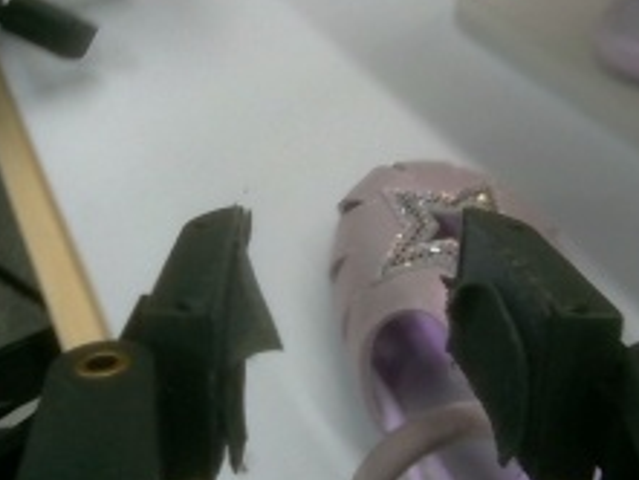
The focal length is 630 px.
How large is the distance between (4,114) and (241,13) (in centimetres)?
13.3

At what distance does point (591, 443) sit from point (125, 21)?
0.331m

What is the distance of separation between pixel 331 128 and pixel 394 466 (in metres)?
0.174

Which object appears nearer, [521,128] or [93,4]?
[521,128]

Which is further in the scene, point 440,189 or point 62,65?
point 62,65

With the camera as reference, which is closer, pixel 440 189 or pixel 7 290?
pixel 440 189

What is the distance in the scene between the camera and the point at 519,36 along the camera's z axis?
267 millimetres

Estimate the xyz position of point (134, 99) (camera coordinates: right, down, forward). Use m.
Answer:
(-0.089, -0.067, 0.295)

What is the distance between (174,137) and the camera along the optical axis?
0.274m

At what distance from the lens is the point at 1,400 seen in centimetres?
41.5

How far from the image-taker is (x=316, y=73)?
0.287m

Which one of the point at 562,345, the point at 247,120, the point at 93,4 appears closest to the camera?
the point at 562,345

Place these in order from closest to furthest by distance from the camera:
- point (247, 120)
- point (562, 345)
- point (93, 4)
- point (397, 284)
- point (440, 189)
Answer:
point (562, 345) < point (397, 284) < point (440, 189) < point (247, 120) < point (93, 4)

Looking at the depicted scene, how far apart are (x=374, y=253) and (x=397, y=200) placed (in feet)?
0.062

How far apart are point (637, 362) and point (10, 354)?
45.0 cm

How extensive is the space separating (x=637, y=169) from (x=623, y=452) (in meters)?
0.185

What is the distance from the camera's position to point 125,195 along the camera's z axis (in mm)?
256

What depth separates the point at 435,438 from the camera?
11.4cm

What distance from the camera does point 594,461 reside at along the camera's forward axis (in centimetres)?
7.7

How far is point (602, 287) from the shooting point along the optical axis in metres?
0.203

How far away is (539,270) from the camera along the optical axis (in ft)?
0.270

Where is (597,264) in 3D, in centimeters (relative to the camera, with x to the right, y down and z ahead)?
(9.0, 0.8, 20.8)

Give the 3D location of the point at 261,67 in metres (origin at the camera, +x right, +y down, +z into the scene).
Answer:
(-0.028, -0.083, 0.297)
